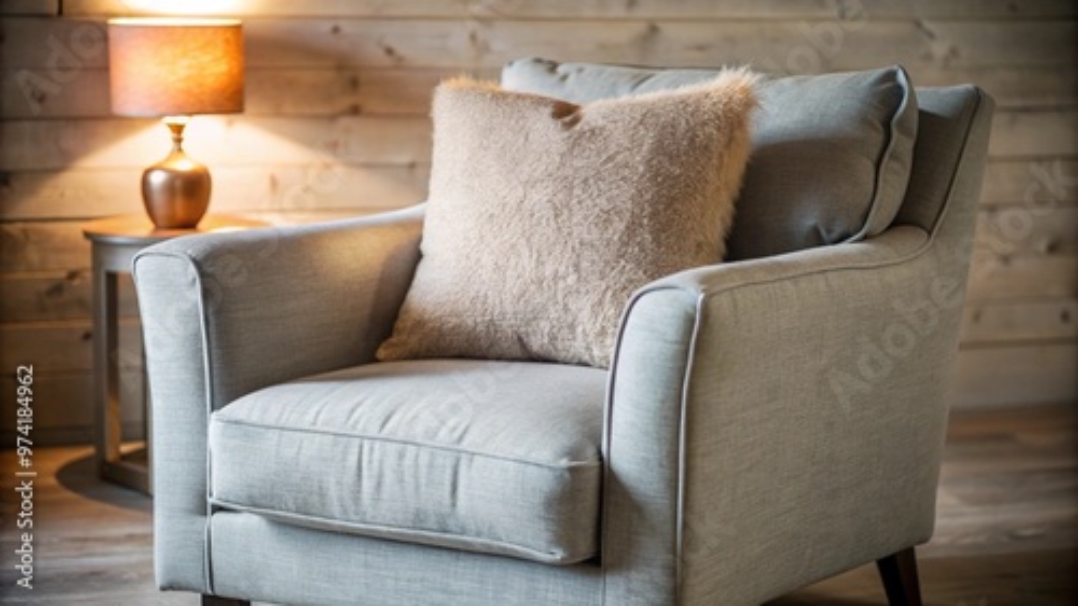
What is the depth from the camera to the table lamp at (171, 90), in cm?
306.1
